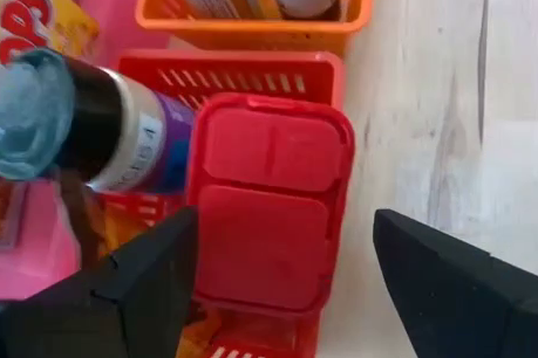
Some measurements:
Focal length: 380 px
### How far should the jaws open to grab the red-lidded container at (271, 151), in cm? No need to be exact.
5 centimeters

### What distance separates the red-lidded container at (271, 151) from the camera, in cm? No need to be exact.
11 centimeters

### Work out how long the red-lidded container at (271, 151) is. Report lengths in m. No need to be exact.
0.07 meters

